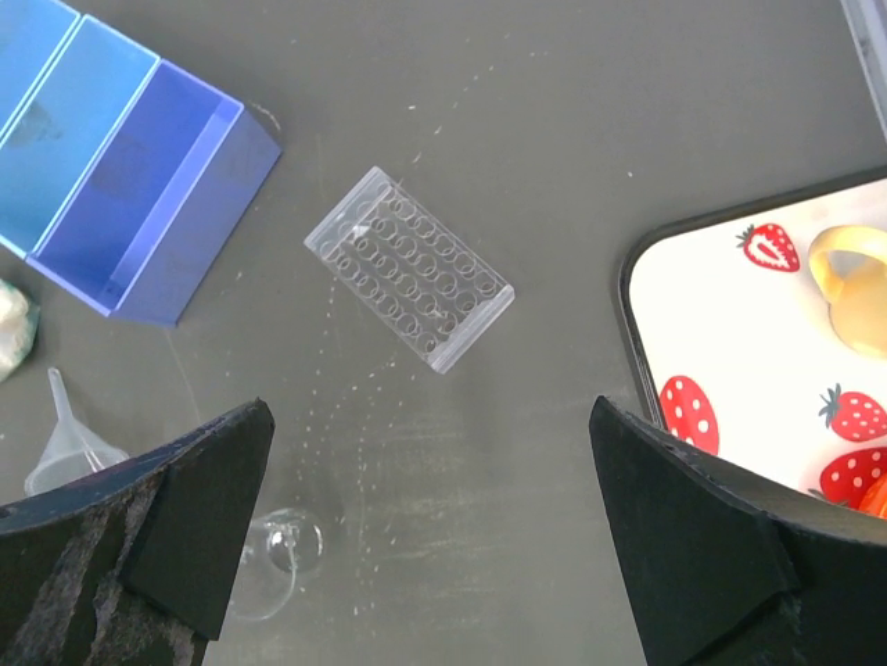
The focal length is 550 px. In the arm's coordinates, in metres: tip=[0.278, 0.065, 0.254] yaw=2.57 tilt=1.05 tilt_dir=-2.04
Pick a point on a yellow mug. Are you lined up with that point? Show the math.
Yellow mug: pixel (853, 285)
Going straight down, the gripper lands at: (490, 424)
Error right in the image ~ 0.223 m
Error up in the image ~ 0.083 m
Image right, in the arm's axes = (cos(yaw), sin(yaw)) = (cos(2.57), sin(2.57)) = (-0.841, 0.541)
Image up, in the arm's axes = (-sin(yaw), cos(yaw)) = (-0.541, -0.841)
Move = error right * image right + error up * image up = 0.223 * (-0.841, 0.541) + 0.083 * (-0.541, -0.841) = (-0.232, 0.051) m
New position = tip + move = (0.278, 0.065) + (-0.232, 0.051) = (0.046, 0.116) m
Length of the move = sqrt((-0.232)**2 + 0.051**2) = 0.238 m
Lined up (within 0.02 m)? 0.238 >= 0.02, so no
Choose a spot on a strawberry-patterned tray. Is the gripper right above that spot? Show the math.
Strawberry-patterned tray: pixel (721, 319)
Going straight down, the gripper lands at: (490, 424)
Error right in the image ~ 0.158 m
Error up in the image ~ 0.071 m
Image right, in the arm's axes = (cos(yaw), sin(yaw)) = (cos(2.57), sin(2.57)) = (-0.841, 0.541)
Image up, in the arm's axes = (-sin(yaw), cos(yaw)) = (-0.541, -0.841)
Move = error right * image right + error up * image up = 0.158 * (-0.841, 0.541) + 0.071 * (-0.541, -0.841) = (-0.171, 0.026) m
New position = tip + move = (0.278, 0.065) + (-0.171, 0.026) = (0.107, 0.091) m
Length of the move = sqrt((-0.171)**2 + 0.026**2) = 0.173 m
Lined up (within 0.02 m)? 0.173 >= 0.02, so no
